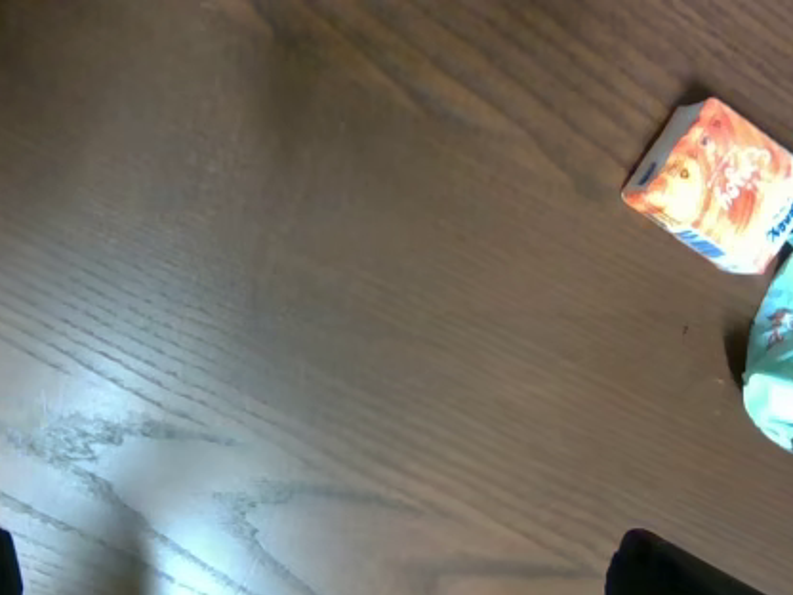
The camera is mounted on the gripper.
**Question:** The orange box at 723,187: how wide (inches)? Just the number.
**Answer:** 2.9

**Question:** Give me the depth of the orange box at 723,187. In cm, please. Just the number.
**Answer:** 27.9

